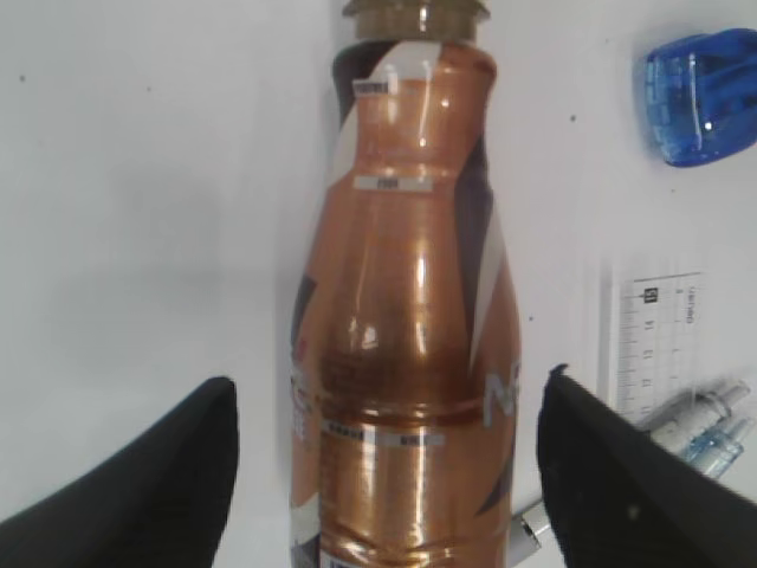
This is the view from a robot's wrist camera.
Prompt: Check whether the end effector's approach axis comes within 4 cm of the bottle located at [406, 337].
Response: yes

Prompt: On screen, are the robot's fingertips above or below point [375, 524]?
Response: above

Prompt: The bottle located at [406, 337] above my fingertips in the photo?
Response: yes

